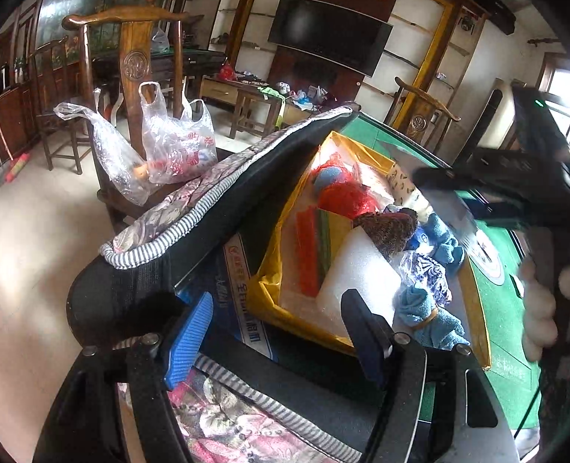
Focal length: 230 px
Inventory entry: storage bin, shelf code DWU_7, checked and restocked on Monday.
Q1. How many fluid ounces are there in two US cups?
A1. Two US cups hold 16 US fluid ounces.

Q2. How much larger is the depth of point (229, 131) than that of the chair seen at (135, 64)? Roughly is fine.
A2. 1.50 metres

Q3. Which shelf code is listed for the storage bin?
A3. The storage bin's shelf code is DWU_7.

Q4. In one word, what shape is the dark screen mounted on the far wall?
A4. Rectangular

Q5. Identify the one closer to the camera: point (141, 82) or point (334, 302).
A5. point (334, 302)

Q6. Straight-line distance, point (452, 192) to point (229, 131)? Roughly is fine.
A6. 2.07 metres

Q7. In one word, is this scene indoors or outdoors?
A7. Indoors

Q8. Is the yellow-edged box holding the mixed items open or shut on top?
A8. Open on top

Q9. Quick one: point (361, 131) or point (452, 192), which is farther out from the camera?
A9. point (361, 131)

